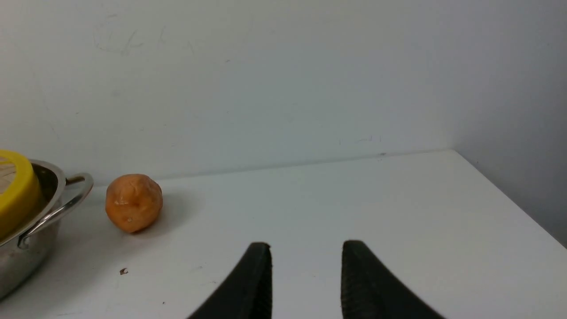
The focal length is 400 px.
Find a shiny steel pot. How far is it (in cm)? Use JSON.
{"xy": [26, 246], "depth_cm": 37.2}
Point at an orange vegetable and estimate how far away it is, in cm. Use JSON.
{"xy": [134, 197], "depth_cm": 44.3}
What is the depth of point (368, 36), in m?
0.52
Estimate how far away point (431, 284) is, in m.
0.37
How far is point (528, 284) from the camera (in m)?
0.36
